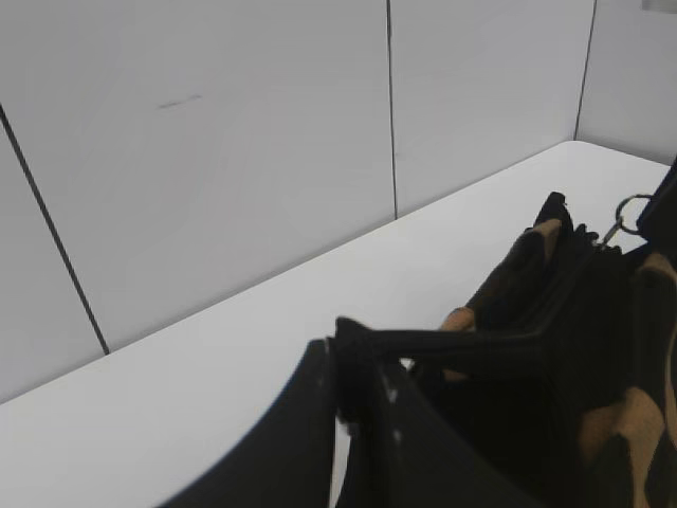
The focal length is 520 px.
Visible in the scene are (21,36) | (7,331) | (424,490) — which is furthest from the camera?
(7,331)

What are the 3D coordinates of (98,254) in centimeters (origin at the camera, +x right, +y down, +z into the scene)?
(-23.3, 1.5, 50.1)

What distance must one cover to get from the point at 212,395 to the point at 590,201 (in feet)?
1.618

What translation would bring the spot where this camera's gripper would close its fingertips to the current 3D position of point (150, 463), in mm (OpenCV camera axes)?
(-155, 147, 300)

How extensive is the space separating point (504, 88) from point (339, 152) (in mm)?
258

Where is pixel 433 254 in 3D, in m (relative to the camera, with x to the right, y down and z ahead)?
(0.106, 0.018, 0.598)

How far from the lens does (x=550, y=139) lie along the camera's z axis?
0.787 m

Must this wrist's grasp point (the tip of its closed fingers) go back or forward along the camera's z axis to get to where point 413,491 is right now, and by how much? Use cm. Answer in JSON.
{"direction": "back", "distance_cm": 5.6}

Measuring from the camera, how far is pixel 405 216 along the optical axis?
0.674 metres

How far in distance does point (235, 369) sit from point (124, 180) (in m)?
0.203

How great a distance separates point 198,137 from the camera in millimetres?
499

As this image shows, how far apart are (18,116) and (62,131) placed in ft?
0.107

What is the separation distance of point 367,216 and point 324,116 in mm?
150

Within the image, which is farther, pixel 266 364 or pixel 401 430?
pixel 266 364

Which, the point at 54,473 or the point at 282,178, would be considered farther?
the point at 282,178

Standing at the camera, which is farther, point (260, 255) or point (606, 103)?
point (606, 103)

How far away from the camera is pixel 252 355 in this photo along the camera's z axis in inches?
19.87

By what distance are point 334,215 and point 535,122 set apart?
0.343 metres

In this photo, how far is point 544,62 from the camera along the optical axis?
711 millimetres

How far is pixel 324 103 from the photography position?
1.831 ft

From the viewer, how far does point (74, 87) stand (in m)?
0.427

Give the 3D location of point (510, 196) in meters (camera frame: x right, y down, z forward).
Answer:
(0.220, -0.056, 0.678)

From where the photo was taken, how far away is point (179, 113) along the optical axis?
48.0 cm

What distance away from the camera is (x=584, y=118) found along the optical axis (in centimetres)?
80.0

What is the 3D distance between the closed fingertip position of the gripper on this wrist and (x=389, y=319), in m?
0.405

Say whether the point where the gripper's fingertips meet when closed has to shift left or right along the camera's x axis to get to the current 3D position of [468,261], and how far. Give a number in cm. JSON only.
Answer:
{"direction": "right", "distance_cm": 13.9}

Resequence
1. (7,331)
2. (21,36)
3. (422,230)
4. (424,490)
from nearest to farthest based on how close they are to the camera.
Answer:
1. (424,490)
2. (21,36)
3. (7,331)
4. (422,230)
